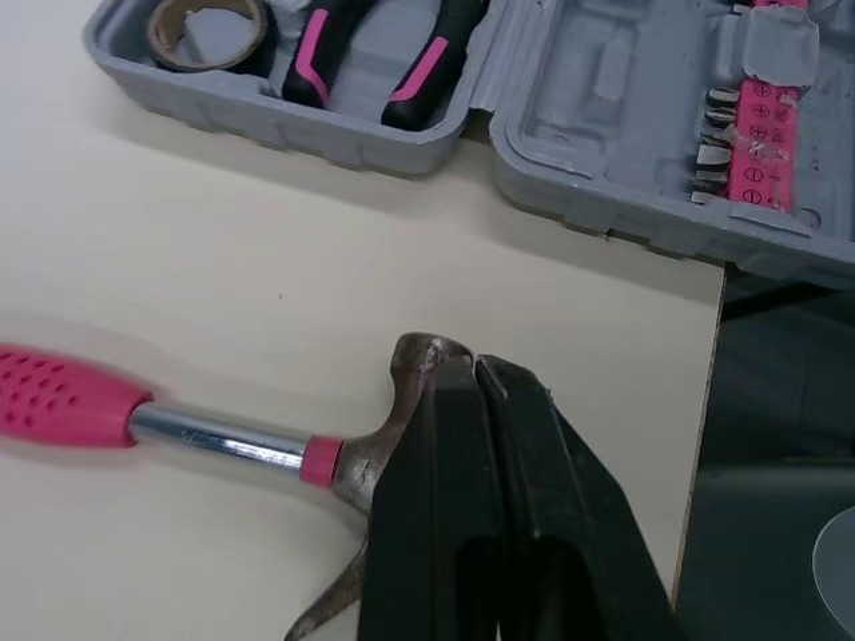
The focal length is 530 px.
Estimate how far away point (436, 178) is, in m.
0.17
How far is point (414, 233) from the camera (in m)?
0.16
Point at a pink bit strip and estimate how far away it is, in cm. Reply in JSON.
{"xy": [432, 56], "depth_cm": 15.5}
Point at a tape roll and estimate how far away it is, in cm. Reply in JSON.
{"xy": [254, 60], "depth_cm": 16.4}
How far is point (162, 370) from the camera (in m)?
0.14
